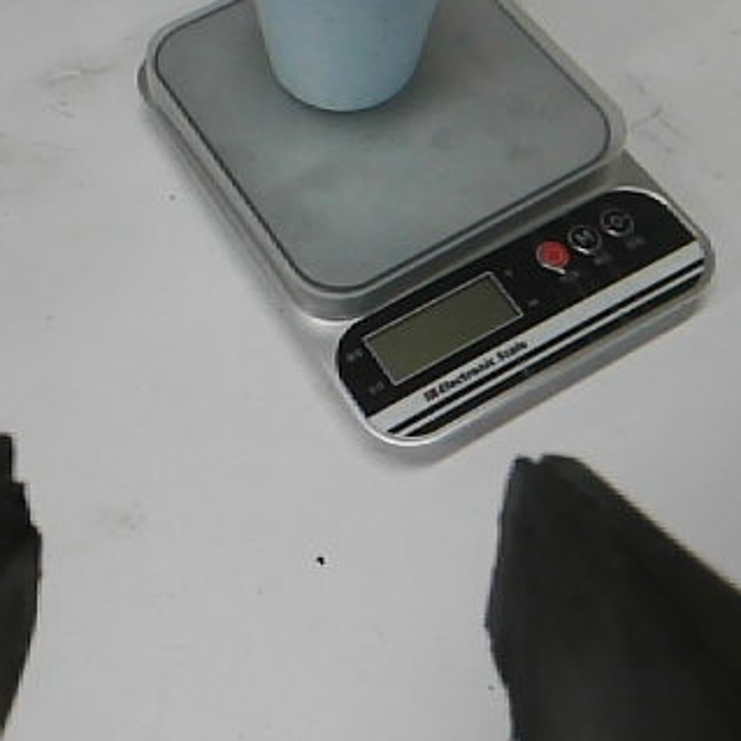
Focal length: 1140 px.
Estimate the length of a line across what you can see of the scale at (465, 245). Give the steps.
True size ≈ 14.5 cm
Opposite edges: (267, 274), (580, 69)
Size in the image = √((580 - 267)² + (274 - 69)²) = 374 px
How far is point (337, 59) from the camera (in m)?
0.392
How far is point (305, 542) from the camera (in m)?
0.378
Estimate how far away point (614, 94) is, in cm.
47.5
